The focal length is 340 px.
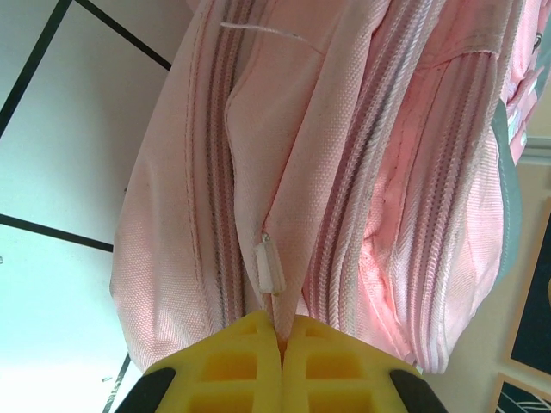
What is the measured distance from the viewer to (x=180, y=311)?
11.0 cm

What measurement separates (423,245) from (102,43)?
16.3cm

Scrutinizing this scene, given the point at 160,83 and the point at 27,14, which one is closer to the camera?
the point at 27,14

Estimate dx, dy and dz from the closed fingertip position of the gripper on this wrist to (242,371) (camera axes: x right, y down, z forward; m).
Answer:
(-0.008, 0.000, -0.022)

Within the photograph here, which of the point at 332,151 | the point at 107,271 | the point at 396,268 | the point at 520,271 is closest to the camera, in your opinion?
the point at 332,151

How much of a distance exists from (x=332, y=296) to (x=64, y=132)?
0.139 m

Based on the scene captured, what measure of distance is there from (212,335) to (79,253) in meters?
0.123

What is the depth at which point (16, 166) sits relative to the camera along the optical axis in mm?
143

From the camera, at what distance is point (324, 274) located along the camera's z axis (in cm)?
9.7

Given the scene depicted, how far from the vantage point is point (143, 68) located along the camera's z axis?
0.566 ft

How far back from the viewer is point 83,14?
0.491 feet

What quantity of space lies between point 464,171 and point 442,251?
0.082ft

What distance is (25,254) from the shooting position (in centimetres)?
15.1

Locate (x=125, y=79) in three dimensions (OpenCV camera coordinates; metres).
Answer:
(-0.074, -0.064, 0.168)

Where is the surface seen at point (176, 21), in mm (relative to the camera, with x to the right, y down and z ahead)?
(-52, -100, 180)

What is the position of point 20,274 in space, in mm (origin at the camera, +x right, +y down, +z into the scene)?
(-114, 30, 152)

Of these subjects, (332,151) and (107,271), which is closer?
(332,151)

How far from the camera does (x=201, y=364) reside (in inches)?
2.61

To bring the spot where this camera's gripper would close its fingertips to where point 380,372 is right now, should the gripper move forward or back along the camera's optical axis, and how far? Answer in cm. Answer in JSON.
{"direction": "back", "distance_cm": 3.1}

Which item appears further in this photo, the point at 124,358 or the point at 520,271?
the point at 520,271

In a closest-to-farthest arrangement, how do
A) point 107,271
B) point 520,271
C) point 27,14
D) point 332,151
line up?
point 332,151 < point 27,14 < point 107,271 < point 520,271

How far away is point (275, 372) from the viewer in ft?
0.208

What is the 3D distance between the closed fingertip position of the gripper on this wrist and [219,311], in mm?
23

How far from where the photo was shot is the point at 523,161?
27.77 inches

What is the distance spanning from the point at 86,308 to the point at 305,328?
14.2 centimetres

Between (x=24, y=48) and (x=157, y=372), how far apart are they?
0.146 meters

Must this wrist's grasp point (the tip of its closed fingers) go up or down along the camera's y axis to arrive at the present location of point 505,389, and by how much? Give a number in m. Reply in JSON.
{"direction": "down", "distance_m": 0.292}
